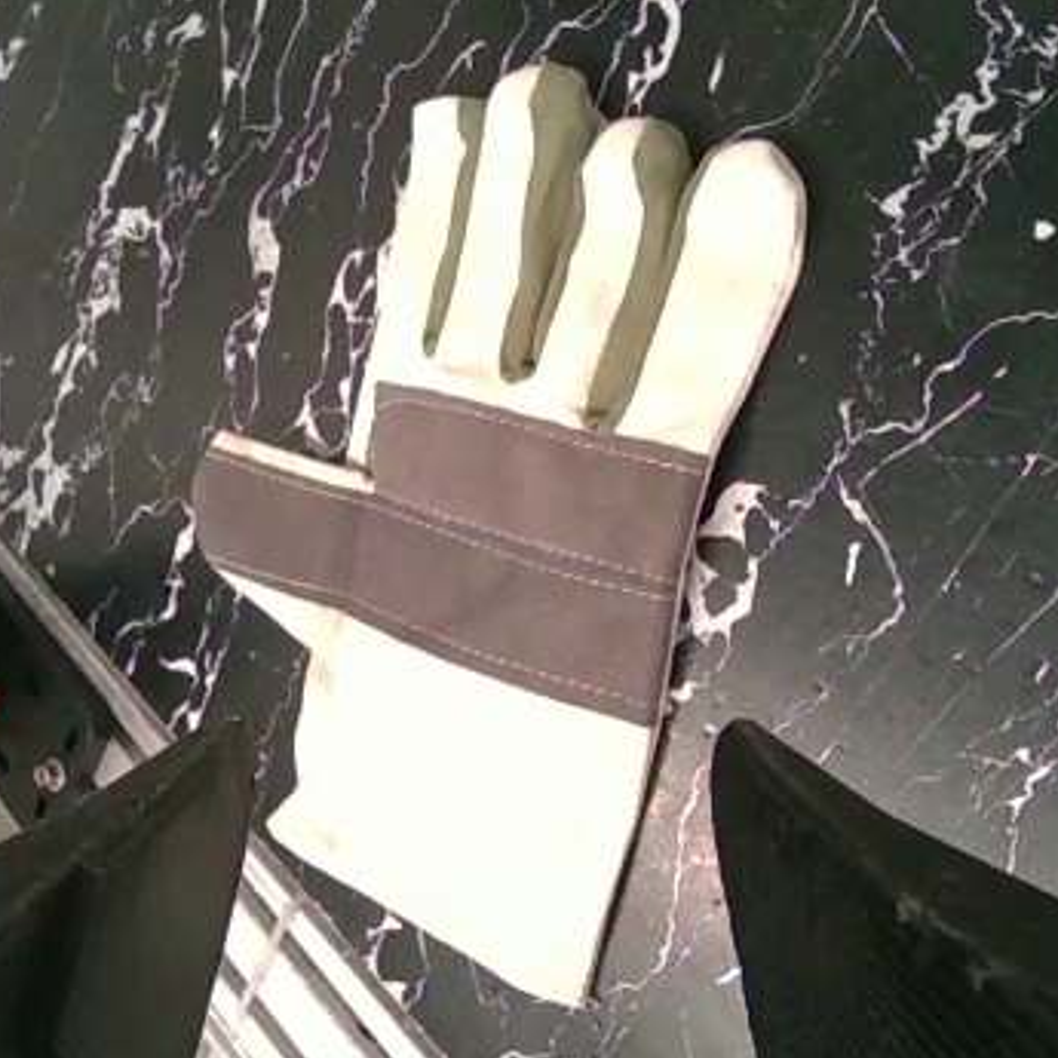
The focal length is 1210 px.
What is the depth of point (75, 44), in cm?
51.1
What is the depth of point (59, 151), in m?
0.515
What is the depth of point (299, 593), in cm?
39.4
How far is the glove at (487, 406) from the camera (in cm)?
37.6
